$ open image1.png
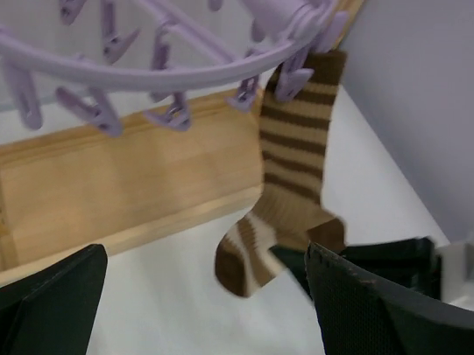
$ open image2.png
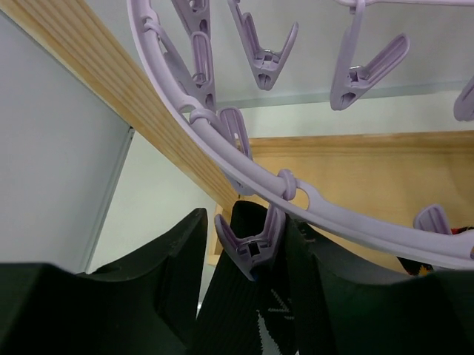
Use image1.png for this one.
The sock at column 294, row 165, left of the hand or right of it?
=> Pretty sure it's right.
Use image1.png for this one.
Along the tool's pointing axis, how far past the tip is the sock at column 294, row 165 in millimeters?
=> 156 mm ahead.
